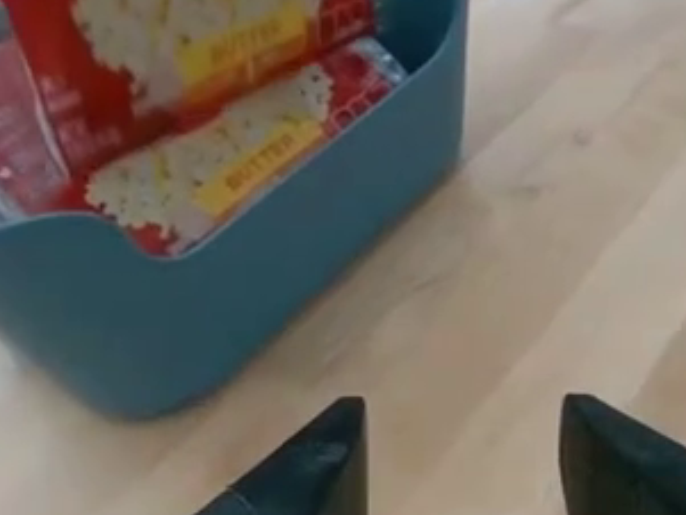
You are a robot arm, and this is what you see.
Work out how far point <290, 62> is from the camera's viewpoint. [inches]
Close to 13 in.
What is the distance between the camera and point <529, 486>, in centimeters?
Estimated at 25 cm.
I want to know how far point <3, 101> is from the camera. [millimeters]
Estimated at 291 mm.
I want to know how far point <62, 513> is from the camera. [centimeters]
Its depth is about 29 cm.
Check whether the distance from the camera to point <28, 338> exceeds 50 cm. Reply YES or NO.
NO
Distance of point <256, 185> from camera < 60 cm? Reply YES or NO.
YES
